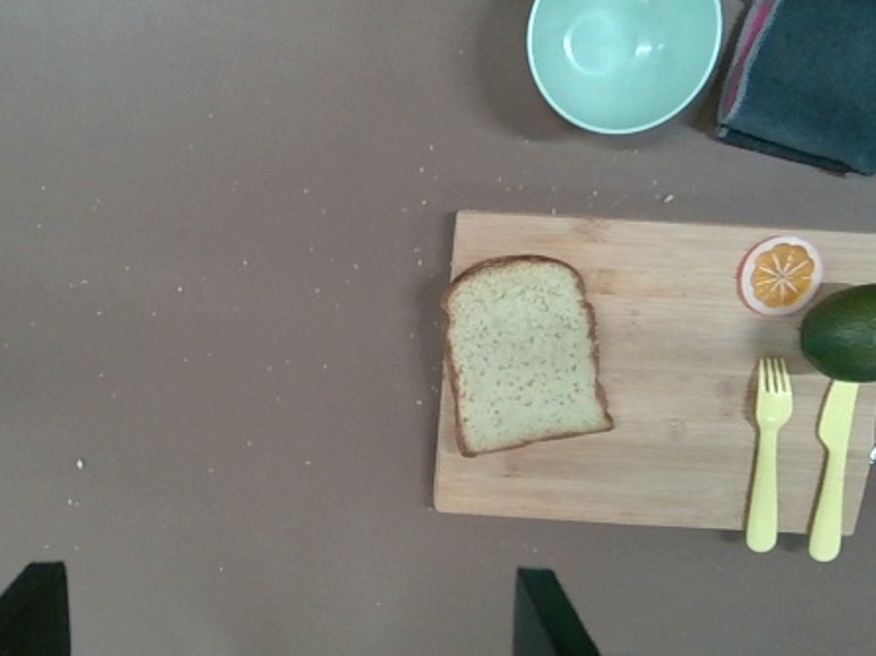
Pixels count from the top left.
Q1. Check whether the width of the orange slice @ [782, 268] is under 3 cm. True or false?
A1. false

